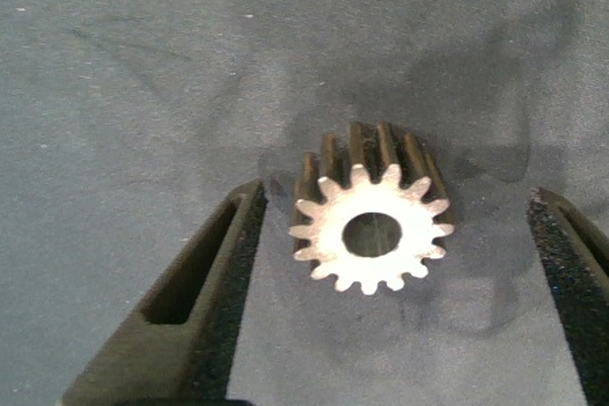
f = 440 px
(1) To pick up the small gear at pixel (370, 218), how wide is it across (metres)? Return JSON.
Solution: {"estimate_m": 0.040}
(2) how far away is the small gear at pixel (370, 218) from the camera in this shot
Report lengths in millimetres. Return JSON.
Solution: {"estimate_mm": 120}
